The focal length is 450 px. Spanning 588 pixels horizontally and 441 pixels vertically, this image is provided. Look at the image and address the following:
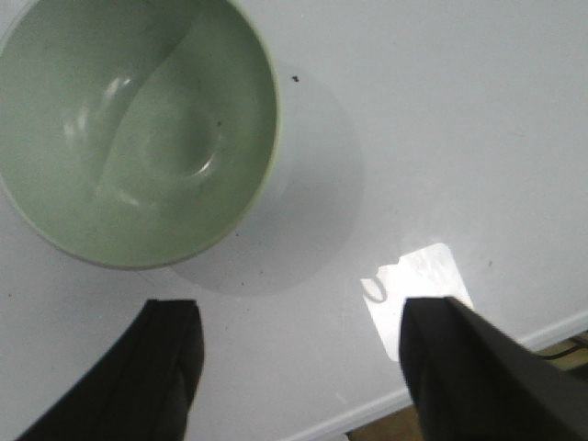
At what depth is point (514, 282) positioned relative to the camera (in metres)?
0.256

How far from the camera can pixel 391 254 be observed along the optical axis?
0.851 ft

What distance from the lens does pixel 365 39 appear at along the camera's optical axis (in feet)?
0.848

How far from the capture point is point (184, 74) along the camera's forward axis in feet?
0.844

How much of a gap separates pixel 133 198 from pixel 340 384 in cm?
16.0

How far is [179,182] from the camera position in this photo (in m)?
0.263

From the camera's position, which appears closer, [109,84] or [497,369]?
[497,369]

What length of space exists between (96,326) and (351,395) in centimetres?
15.4

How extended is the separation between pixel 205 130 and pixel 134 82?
5.0 centimetres

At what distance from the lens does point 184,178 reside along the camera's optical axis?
0.864 feet

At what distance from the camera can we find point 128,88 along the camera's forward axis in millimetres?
264

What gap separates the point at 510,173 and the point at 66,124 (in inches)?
9.68

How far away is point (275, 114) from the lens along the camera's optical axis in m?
0.206

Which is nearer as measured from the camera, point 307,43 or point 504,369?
point 504,369

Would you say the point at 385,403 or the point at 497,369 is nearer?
the point at 497,369

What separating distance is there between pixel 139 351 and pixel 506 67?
0.247 metres

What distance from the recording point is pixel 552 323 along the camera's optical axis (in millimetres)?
254

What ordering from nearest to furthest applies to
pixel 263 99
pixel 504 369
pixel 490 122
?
pixel 504 369 → pixel 263 99 → pixel 490 122

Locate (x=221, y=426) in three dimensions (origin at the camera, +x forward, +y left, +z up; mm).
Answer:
(266, 40, -126)

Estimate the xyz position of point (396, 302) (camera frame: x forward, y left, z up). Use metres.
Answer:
(0.259, -0.060, -0.053)

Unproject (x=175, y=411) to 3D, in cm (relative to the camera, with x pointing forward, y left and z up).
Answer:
(8.3, 2.1, -3.7)

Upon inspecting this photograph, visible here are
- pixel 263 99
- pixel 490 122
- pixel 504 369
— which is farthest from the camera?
pixel 490 122

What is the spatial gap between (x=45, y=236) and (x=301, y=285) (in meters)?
0.134
